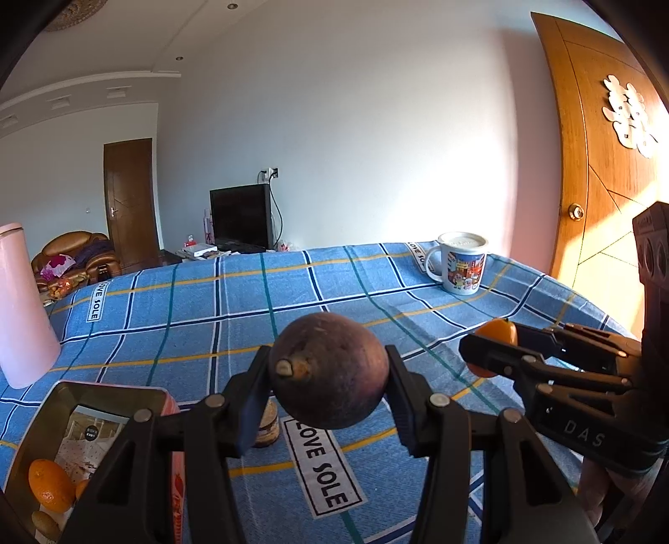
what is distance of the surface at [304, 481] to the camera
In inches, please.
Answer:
5.4
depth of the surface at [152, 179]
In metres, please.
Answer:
3.200
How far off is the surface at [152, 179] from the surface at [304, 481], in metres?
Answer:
4.578
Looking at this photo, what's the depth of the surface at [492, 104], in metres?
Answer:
0.714
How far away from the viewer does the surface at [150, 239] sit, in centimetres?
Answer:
345.5
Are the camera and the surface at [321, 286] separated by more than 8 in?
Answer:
yes
